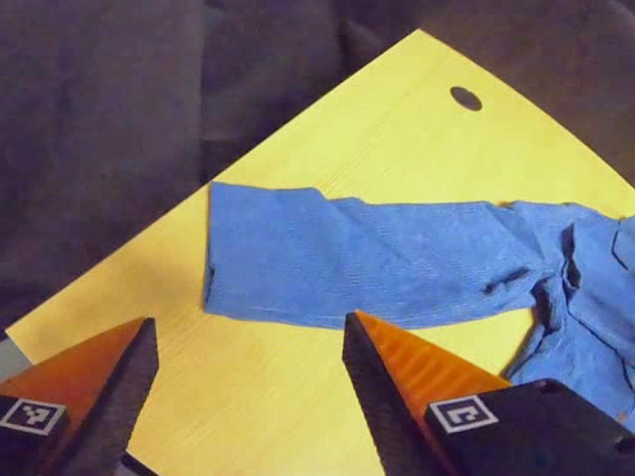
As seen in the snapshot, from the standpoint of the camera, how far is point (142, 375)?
0.125 meters

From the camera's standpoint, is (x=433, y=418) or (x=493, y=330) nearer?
(x=433, y=418)

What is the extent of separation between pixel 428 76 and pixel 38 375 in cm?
61.6

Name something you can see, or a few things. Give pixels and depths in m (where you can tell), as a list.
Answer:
- blue shirt [582,286]
- yellow table [375,118]: 0.501 m

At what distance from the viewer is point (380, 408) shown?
11.3 cm

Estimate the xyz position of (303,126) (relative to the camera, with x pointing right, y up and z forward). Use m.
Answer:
(-0.015, 0.149, 0.470)

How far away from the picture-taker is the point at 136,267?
1.095ft

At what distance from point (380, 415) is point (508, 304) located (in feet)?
1.214

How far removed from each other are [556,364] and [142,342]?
47.1 centimetres

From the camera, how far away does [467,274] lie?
0.429 meters

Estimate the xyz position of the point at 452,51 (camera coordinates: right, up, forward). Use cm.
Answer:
(24.1, 34.2, 60.7)

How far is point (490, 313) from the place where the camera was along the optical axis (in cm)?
41.7

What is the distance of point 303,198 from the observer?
1.366 ft

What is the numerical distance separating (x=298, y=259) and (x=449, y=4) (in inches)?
20.08

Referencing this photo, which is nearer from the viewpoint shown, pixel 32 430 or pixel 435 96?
pixel 32 430

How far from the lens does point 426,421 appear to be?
87 mm

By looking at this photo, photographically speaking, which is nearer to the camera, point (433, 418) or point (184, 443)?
point (433, 418)

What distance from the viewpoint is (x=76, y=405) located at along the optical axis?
8.2 centimetres
